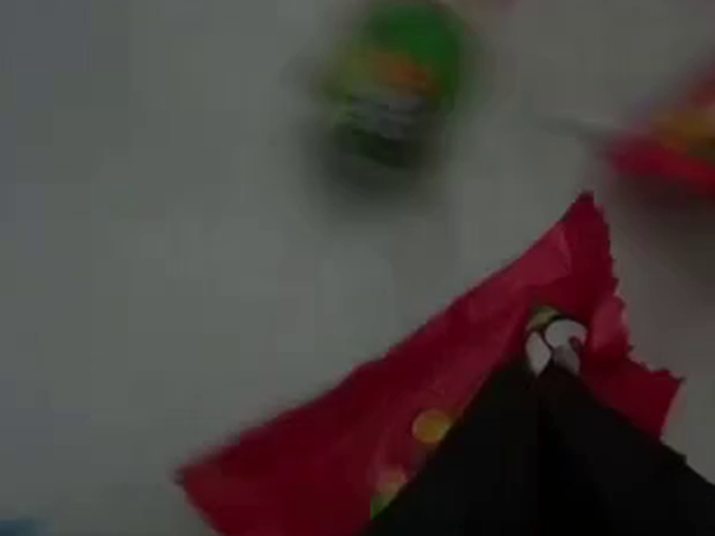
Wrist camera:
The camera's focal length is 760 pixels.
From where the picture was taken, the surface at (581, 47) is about 6.2 inches away.
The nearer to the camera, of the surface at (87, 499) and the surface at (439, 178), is the surface at (87, 499).
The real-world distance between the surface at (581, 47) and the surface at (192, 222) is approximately 3.5 inches.
